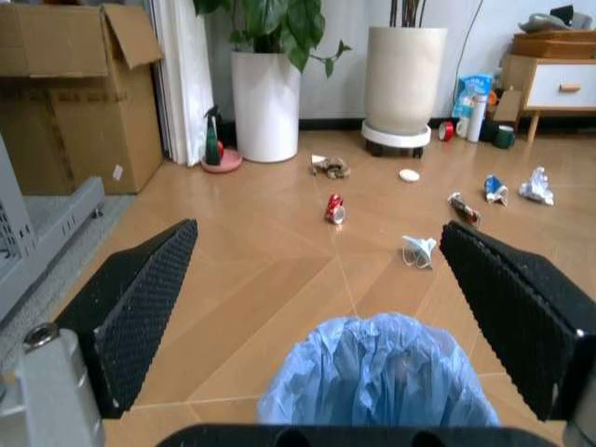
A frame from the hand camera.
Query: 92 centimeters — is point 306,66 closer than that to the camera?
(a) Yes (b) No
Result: b
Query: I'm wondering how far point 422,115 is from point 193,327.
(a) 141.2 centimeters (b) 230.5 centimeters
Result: a
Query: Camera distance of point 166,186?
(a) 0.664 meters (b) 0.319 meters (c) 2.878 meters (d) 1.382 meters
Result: d
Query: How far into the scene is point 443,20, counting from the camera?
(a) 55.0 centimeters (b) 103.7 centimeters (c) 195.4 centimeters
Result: c
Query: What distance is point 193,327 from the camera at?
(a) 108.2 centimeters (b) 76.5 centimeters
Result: b
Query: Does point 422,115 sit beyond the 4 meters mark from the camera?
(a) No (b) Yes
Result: a
